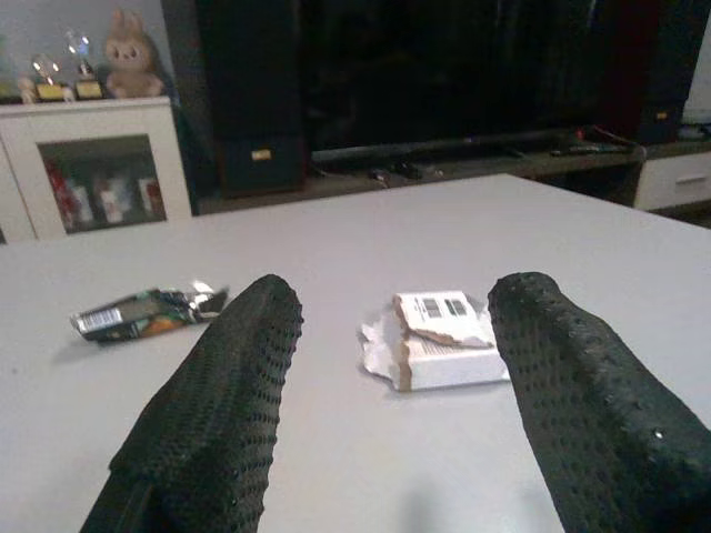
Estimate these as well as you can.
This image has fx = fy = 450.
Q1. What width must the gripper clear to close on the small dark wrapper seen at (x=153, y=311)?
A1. Roughly 3.7 centimetres.

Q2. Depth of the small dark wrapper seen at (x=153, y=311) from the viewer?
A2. I'd say 38.2 centimetres.

